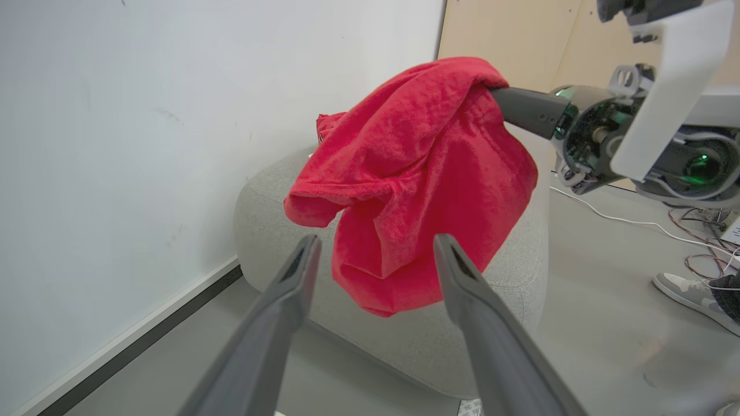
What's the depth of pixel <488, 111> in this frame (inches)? 7 inches.
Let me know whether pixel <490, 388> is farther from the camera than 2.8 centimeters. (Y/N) Y.
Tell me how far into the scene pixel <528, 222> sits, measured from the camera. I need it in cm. 49 centimeters.
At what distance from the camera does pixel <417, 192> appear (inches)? 7 inches.
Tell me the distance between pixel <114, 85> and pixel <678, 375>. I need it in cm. 116 centimeters.
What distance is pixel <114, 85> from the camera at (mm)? 395 millimeters.
